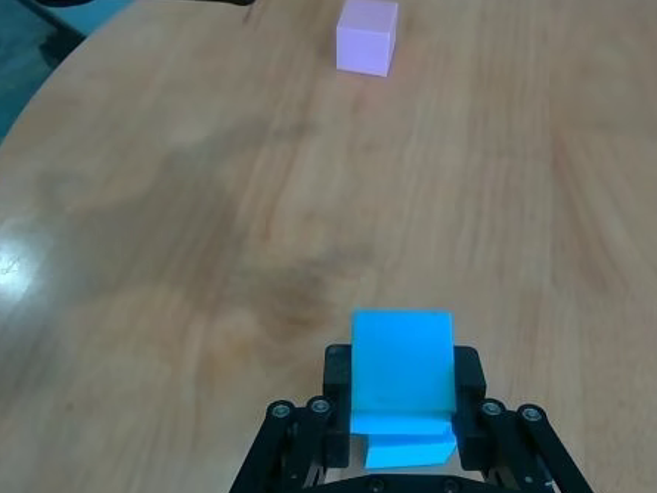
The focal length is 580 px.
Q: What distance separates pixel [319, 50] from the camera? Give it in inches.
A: 13.7 inches
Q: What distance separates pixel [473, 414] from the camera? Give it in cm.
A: 15.2 centimetres
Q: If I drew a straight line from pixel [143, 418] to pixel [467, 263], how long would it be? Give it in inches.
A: 6.0 inches
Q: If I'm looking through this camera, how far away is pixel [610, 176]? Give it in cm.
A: 29.4 centimetres
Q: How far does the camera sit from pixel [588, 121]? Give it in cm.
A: 31.5 centimetres
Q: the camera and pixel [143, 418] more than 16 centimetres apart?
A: Yes
